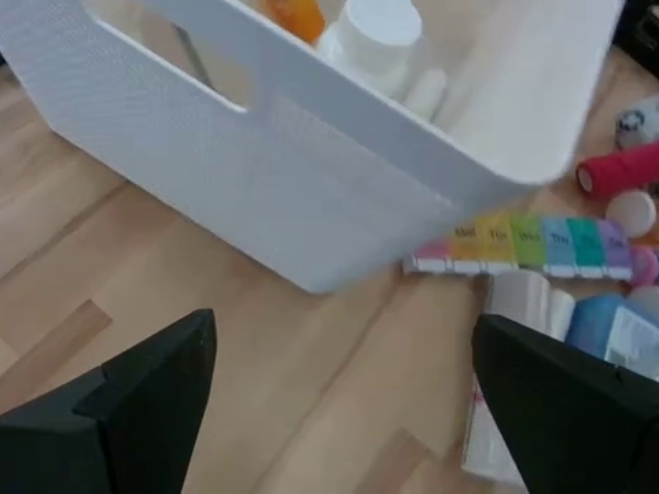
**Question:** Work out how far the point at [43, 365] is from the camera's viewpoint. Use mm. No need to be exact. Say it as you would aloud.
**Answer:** Two hundred sixty-six millimetres

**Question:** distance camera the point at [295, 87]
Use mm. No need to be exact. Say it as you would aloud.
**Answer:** One hundred forty-eight millimetres

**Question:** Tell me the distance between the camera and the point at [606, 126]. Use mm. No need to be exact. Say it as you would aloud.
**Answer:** Five hundred twenty-one millimetres

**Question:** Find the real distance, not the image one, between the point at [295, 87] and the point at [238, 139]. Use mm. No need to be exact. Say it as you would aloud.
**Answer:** Fifty-six millimetres

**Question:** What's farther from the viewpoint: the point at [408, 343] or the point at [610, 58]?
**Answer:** The point at [610, 58]

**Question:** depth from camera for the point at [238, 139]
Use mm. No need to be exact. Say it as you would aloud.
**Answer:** One hundred ninety-five millimetres

